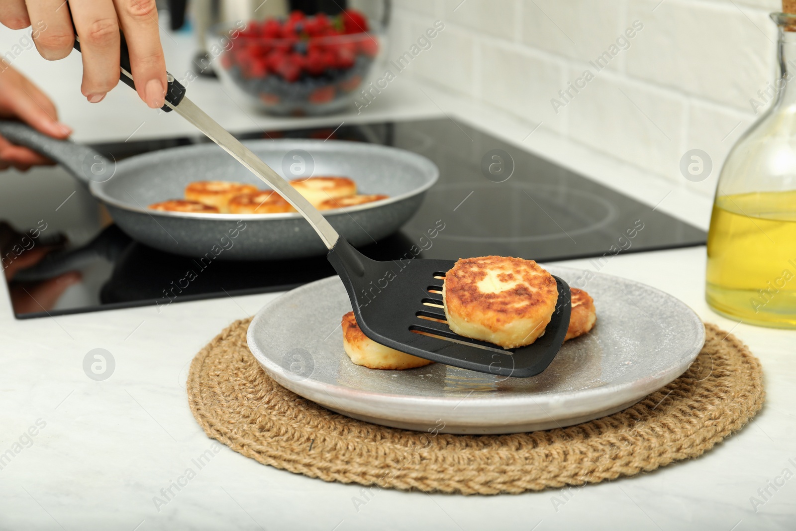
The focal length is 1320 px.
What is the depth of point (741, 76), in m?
1.09
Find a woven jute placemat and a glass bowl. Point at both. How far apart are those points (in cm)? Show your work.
Woven jute placemat: at (469, 459), depth ≈ 68.3 cm
Glass bowl: at (294, 67), depth ≈ 149.6 cm
Difference across the image ≈ 36.0 cm
Depth difference = 149.6 - 68.3 = 81.3 cm
Distance = √(difference across the image² + depth difference²) = √(36.0² + 81.3²) = 88.9 cm
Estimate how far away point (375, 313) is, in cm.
75.2
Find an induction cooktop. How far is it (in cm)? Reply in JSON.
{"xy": [444, 223], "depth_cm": 111.4}
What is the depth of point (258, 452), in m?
0.70
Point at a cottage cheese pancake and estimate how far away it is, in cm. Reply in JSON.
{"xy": [499, 299], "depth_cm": 73.2}
